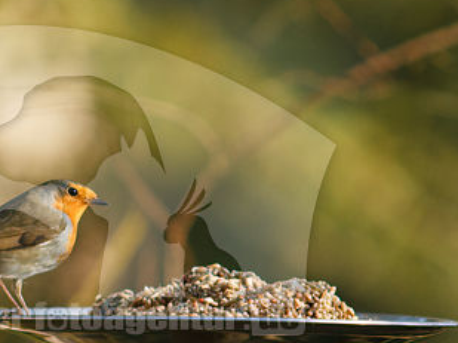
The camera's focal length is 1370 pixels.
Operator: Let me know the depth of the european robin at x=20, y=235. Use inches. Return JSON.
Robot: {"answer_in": 34.2}
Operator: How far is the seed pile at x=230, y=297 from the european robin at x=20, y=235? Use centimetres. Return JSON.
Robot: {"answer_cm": 14.2}
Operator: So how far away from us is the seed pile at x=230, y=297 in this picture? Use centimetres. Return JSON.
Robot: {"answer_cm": 81.4}
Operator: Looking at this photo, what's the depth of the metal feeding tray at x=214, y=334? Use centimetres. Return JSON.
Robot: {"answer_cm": 75.0}
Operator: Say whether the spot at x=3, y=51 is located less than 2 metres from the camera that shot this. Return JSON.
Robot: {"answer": true}
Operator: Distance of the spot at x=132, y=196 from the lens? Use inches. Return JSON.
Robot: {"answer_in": 37.1}
